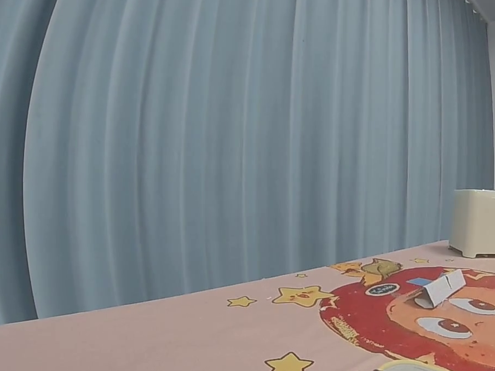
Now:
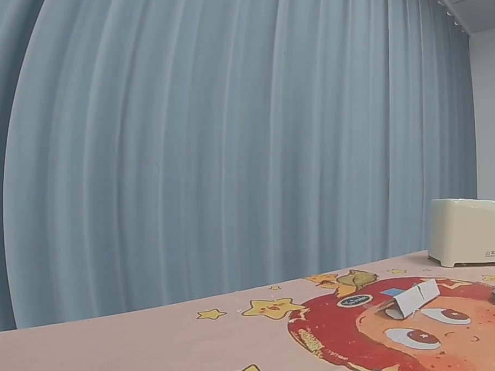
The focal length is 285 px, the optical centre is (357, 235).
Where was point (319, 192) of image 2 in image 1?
[338, 181]
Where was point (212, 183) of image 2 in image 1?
[233, 171]
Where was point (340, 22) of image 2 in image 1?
[359, 10]
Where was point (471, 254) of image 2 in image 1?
[493, 245]
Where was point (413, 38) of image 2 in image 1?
[431, 26]
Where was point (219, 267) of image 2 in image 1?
[239, 255]
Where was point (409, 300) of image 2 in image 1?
[438, 289]
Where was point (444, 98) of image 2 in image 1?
[462, 88]
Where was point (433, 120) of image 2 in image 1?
[452, 110]
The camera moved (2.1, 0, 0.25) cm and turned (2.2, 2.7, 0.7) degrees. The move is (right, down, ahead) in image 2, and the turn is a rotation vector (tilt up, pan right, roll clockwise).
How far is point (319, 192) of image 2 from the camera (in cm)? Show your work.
In image 1: (338, 181)
Lens distortion: small
With the camera's turn undone = (338, 181) rotated by (-2.2, -2.7, -0.7) degrees = (324, 192)
Parallax in x = 324 − 319 = 5 px, too small to triangulate
Estimated depth ≈ 119.0 cm
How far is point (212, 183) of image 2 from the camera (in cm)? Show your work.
In image 1: (233, 171)
Lens distortion: too large to triangulate
Estimated depth ≈ 83.4 cm
